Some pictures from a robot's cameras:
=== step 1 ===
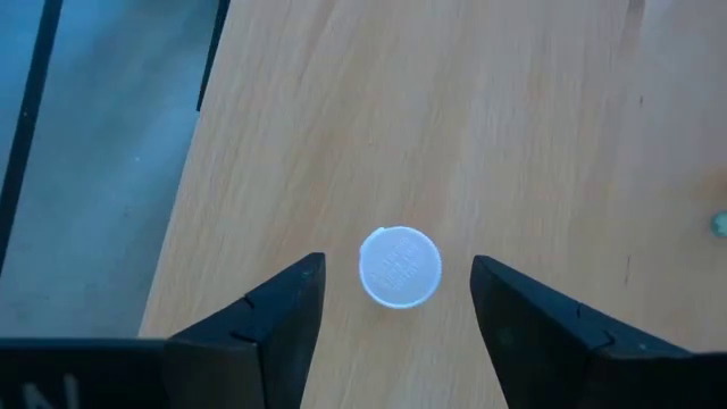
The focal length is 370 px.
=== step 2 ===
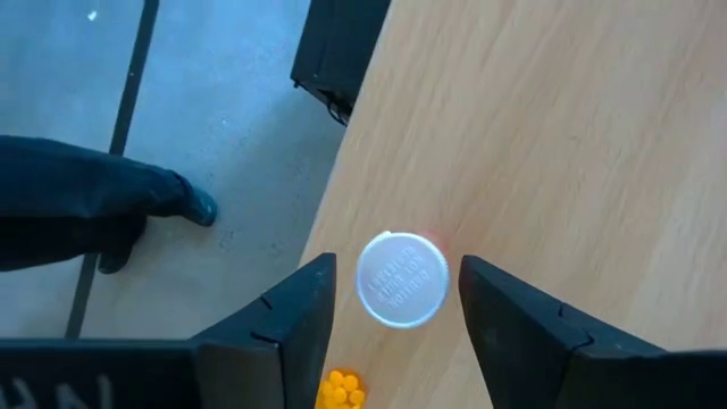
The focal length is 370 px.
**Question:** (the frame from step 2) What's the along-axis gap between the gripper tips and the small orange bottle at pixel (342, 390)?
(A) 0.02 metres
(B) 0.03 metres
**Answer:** B

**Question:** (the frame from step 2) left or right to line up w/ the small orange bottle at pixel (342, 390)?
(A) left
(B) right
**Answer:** A

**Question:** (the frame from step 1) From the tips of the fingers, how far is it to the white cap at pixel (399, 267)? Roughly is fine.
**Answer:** 0.01 metres

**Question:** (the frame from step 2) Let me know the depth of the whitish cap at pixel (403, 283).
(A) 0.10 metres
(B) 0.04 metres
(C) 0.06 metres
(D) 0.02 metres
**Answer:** A

